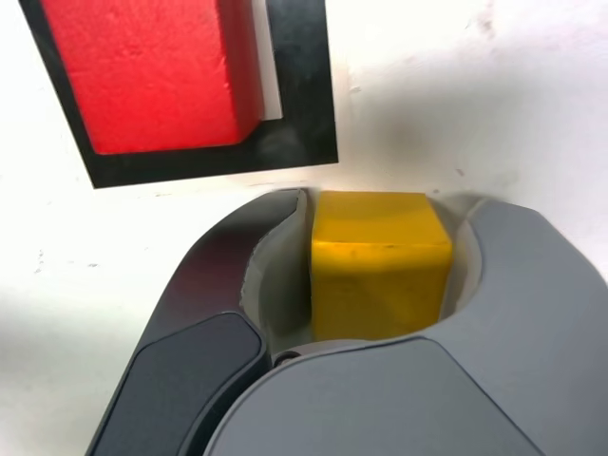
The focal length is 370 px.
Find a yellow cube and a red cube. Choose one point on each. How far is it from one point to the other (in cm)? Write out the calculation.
Yellow cube: pixel (379, 271), depth ~ 10.7 cm
Red cube: pixel (142, 71), depth ~ 8.7 cm
Difference in the image plane ~ 7.8 cm
Depth difference = 10.7 - 8.7 = 2.0 cm
Distance = sqrt(difference in the image plane**2 + depth difference**2) = sqrt(7.8**2 + 2.0**2) = 8.1 cm
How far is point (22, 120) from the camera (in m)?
0.14
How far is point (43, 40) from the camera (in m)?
0.12
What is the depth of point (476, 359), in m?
0.06
